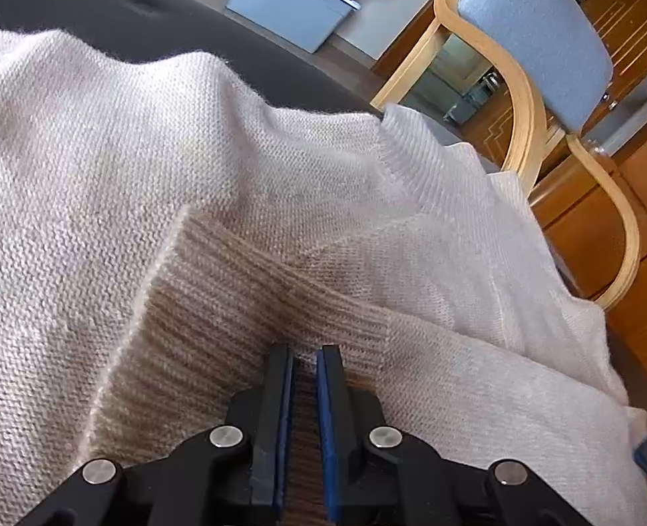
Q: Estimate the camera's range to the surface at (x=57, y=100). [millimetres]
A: Roughly 119 millimetres
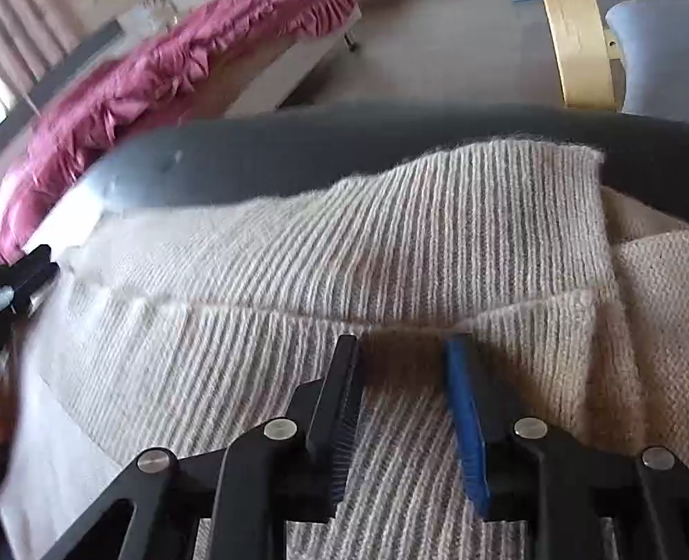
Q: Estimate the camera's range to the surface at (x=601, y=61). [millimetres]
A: Roughly 182 millimetres
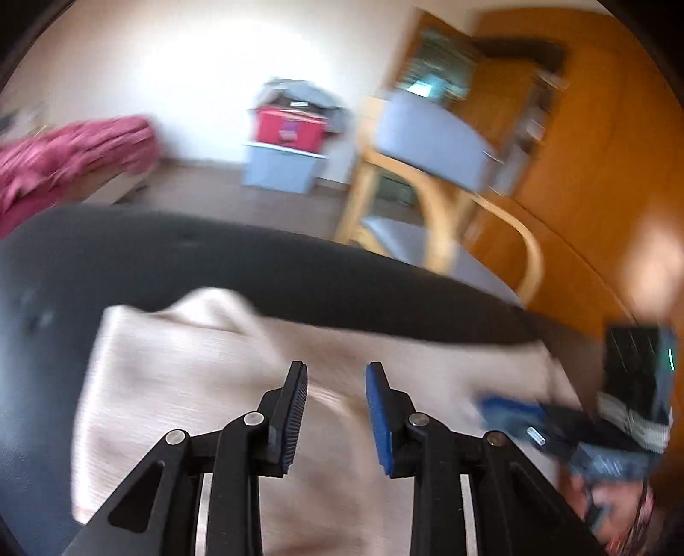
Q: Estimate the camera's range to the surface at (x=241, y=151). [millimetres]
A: Roughly 1983 millimetres
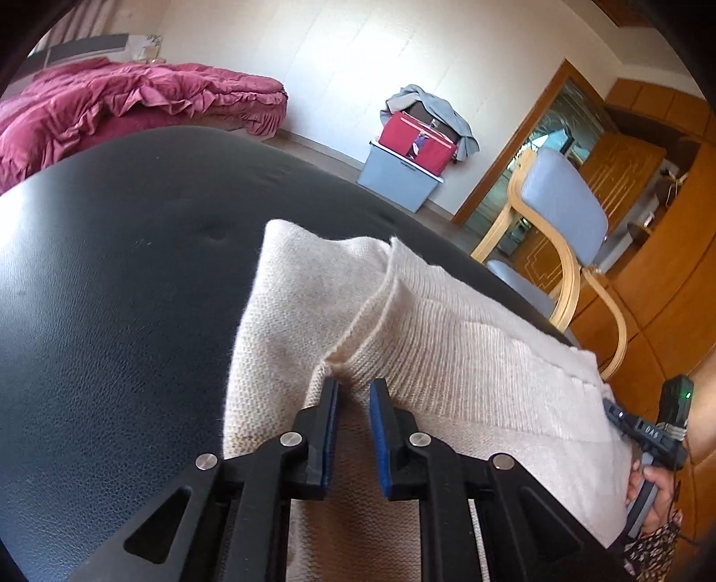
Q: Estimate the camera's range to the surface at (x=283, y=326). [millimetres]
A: Roughly 124 millimetres
